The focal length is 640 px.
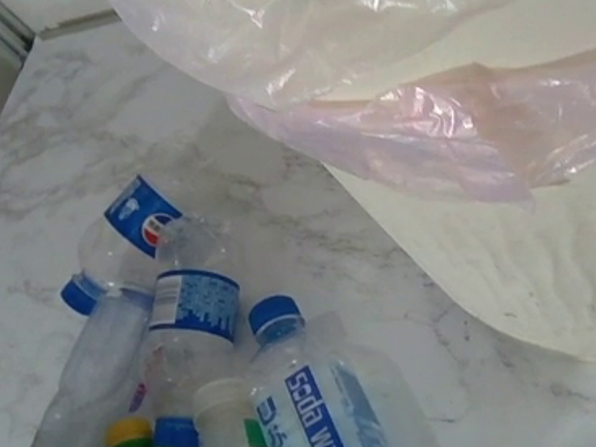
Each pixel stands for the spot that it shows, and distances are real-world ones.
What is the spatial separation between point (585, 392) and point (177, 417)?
0.796ft

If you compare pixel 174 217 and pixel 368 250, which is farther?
pixel 174 217

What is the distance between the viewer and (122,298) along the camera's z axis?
0.464 m

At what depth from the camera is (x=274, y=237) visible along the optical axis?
47.8 centimetres

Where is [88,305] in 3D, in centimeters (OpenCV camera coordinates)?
(-15.9, 6.2, 48.9)

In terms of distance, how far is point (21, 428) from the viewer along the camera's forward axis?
506 millimetres

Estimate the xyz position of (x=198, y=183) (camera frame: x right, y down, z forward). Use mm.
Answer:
(-84, -33, 546)

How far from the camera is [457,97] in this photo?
130 millimetres

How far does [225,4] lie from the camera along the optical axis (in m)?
0.120

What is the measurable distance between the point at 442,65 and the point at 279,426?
0.260 metres

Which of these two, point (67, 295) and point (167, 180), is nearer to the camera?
point (67, 295)

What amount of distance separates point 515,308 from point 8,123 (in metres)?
0.652

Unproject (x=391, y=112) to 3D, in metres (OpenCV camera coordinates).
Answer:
(0.021, -0.025, 0.142)

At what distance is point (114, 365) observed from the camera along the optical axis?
44.4 cm

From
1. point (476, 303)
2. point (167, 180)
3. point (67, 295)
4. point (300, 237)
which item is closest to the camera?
point (476, 303)

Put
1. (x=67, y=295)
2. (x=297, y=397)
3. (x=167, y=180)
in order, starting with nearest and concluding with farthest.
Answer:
(x=297, y=397) → (x=67, y=295) → (x=167, y=180)

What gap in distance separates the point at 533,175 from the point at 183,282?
303 millimetres

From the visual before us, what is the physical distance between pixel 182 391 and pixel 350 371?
112 millimetres

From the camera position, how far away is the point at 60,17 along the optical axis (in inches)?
32.34

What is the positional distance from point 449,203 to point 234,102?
7.2cm

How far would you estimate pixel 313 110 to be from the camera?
0.162 metres

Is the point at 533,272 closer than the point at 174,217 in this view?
Yes

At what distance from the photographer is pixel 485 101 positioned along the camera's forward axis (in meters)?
0.130
